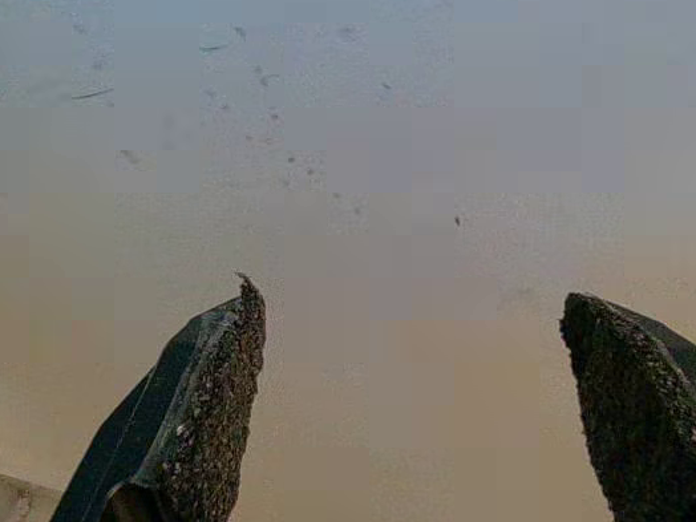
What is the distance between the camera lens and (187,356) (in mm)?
86

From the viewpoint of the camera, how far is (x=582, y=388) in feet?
0.341

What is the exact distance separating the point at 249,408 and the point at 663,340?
0.248ft

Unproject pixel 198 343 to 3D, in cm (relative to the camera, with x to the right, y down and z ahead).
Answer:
(-2.4, 1.3, 8.9)

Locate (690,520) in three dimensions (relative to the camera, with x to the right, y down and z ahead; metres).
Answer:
(0.046, 0.035, 0.071)

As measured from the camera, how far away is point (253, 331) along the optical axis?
10.9cm

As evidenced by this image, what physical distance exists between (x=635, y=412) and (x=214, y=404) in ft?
0.218

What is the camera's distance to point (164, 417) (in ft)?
0.247

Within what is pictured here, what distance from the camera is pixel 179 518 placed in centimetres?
7.4

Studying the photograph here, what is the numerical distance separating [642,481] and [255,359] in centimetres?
7.3

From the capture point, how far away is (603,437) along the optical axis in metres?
0.094

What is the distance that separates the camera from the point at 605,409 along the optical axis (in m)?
0.094

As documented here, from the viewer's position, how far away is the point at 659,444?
0.252 ft

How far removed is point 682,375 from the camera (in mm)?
78

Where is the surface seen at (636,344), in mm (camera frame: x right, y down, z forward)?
(47, 14, 86)
